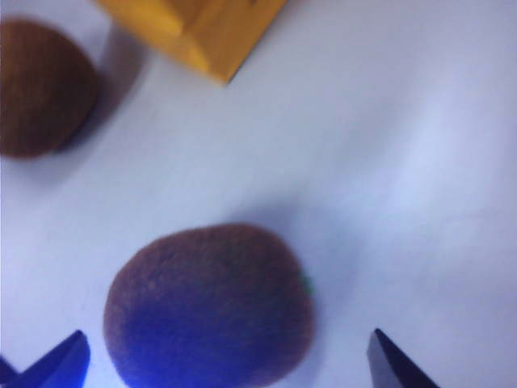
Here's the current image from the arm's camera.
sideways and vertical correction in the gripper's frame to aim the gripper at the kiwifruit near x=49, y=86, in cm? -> It's 9.3 cm left and 3.4 cm up in the gripper's frame.
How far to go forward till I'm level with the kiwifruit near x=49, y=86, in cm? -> Around 10.9 cm forward.
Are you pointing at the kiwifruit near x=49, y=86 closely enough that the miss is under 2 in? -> no
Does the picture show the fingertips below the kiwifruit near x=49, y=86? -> Yes.
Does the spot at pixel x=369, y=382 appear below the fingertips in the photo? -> Yes.
